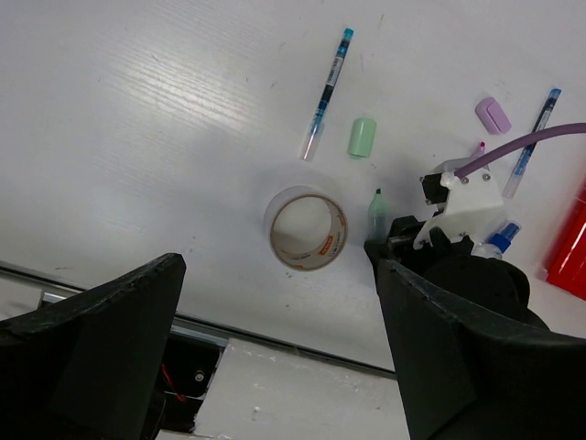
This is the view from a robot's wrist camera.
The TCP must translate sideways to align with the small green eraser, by 8.1 cm to the right.
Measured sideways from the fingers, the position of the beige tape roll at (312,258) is 2.7 cm to the right.
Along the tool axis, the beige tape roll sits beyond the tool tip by 14.5 cm.
